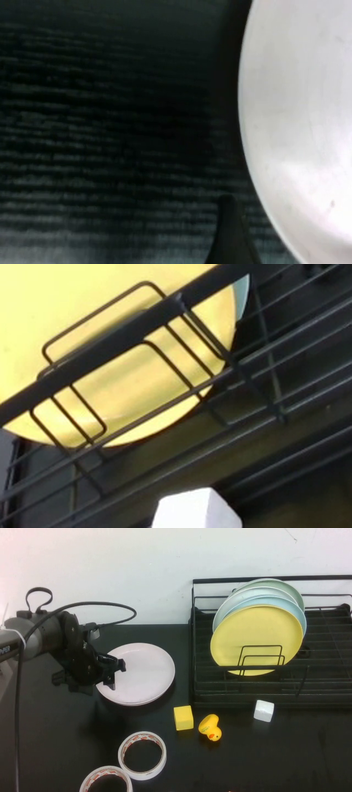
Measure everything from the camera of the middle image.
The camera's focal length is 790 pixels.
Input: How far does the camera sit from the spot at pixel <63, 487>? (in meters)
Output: 0.532
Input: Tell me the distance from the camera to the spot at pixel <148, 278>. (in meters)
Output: 0.484
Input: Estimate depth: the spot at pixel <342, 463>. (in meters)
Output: 0.436
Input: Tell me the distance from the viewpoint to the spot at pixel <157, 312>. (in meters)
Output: 0.383
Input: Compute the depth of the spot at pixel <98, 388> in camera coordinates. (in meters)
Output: 0.512
